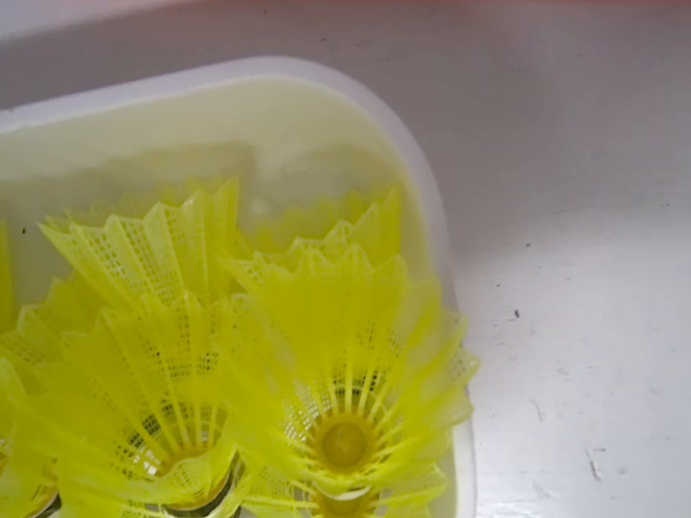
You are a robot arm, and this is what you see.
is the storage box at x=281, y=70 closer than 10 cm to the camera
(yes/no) No.
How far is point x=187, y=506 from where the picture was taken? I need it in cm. About 16.1 cm.
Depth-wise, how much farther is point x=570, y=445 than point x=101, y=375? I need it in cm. About 3.4 cm.
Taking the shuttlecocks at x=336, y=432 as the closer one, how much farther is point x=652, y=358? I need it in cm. About 4.5 cm.
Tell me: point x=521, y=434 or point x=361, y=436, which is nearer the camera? Point x=361, y=436.
